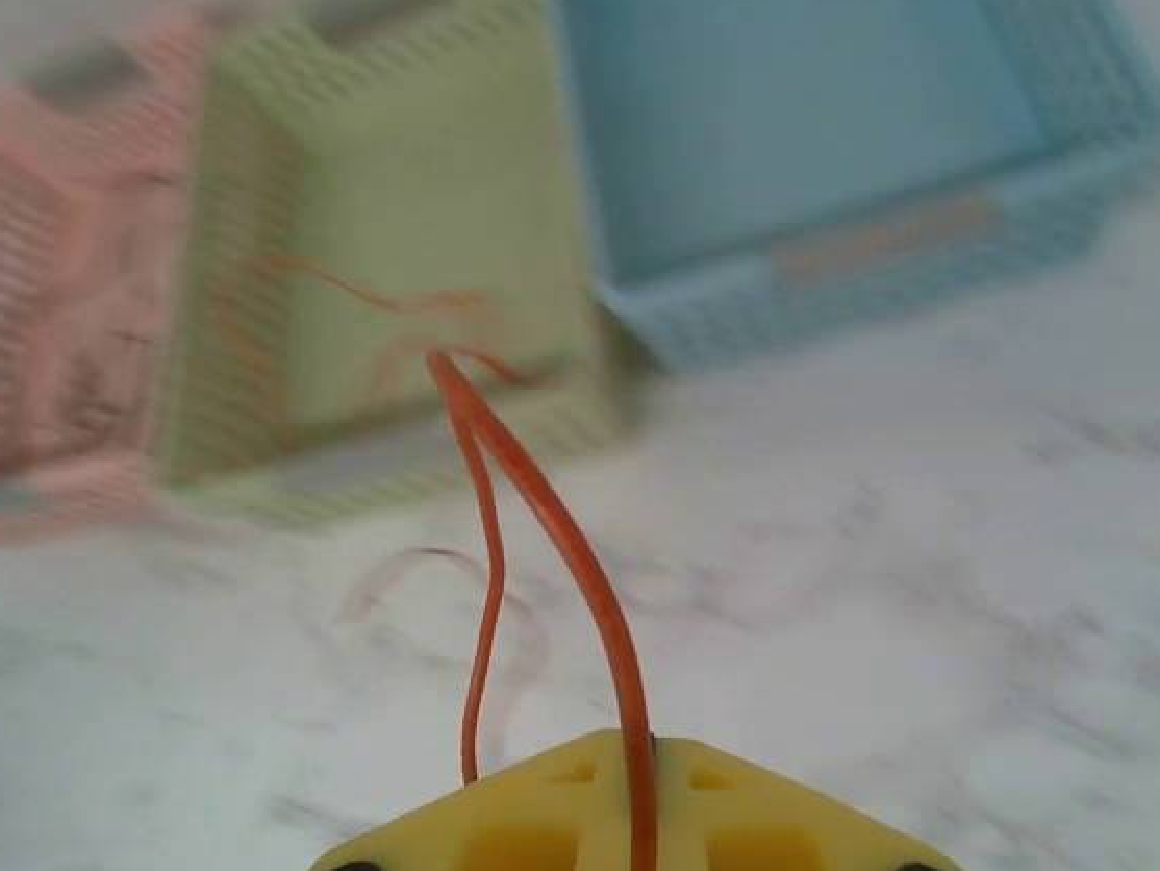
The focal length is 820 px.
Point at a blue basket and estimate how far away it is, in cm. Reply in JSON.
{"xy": [825, 142], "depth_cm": 40.7}
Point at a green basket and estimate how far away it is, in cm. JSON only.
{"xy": [384, 148], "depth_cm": 50.5}
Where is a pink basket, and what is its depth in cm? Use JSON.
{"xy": [80, 153], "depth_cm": 55.4}
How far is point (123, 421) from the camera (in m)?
0.49
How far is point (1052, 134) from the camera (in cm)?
36.0
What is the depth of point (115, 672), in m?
0.43
